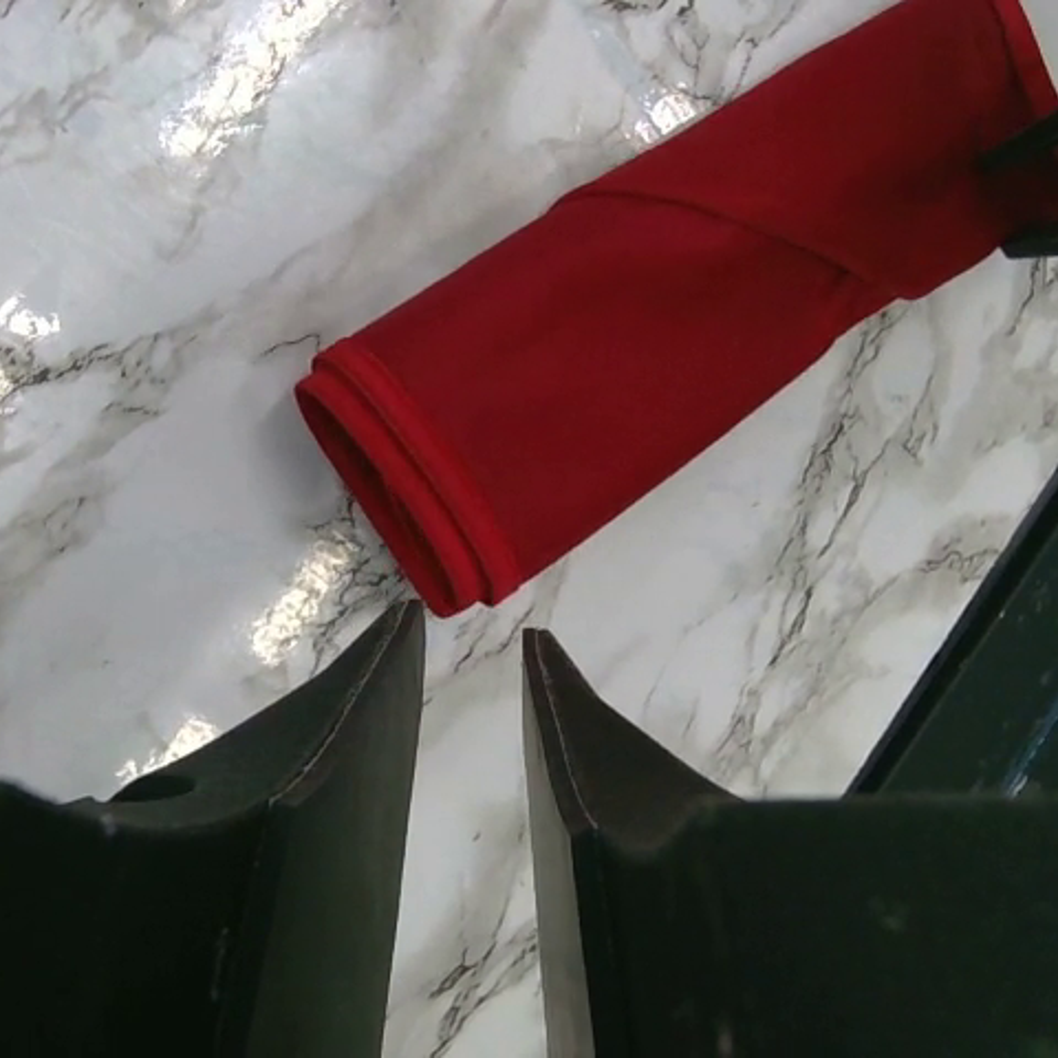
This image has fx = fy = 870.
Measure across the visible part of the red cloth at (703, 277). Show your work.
True size ≈ 7.4 cm
Edges: (630, 163), (776, 391)
Size in the image = √((776 − 630)² + (391 − 163)²) = 271 px
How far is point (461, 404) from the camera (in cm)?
19.7
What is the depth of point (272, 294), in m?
0.205
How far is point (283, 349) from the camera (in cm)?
20.8
